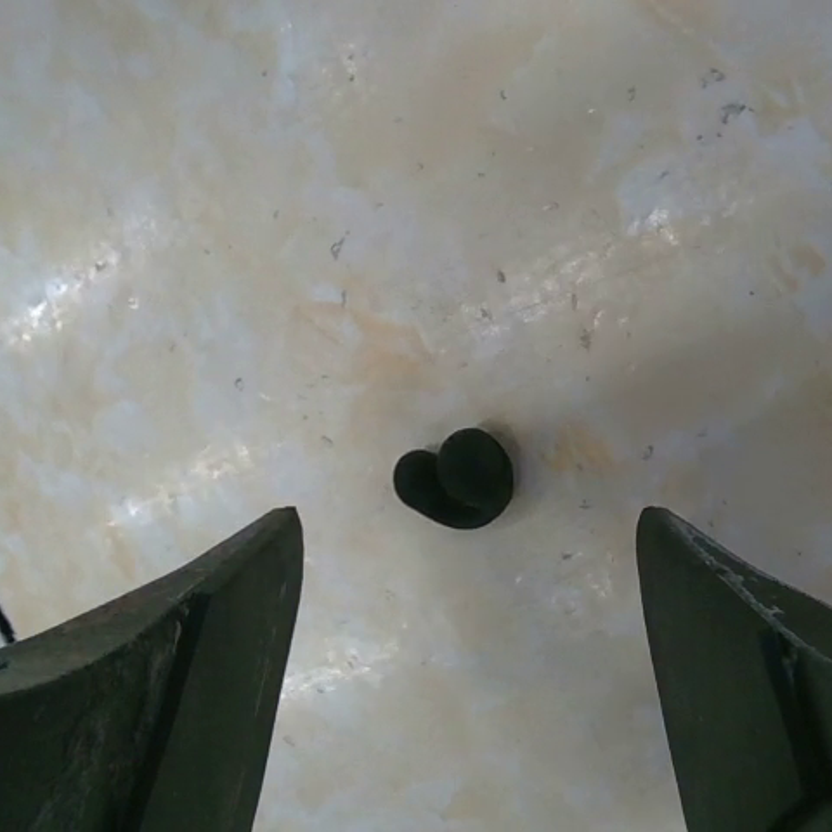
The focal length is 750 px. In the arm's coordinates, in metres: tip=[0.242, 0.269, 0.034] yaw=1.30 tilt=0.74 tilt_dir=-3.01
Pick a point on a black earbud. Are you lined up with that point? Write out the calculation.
Black earbud: at (455, 484)
Where the gripper would land if lowered straight down: (495, 502)
Error right in the image ≈ -0.008 m
Error up in the image ≈ 0.004 m
Image right, in the arm's axes = (cos(yaw), sin(yaw)) = (cos(1.30), sin(1.30)) = (0.267, 0.964)
Image up, in the arm's axes = (-sin(yaw), cos(yaw)) = (-0.964, 0.267)
Move = error right × image right + error up × image up = -0.008 × (0.267, 0.964) + 0.004 × (-0.964, 0.267) = (-0.006, -0.007) m
Goal = tip + move = (0.242, 0.269) + (-0.006, -0.007) = (0.236, 0.262) m
Length of the move = √((-0.006)² + (-0.007)²) = 0.009 m
Lined up (within 0.02 m)? 0.009 < 0.02, so yes
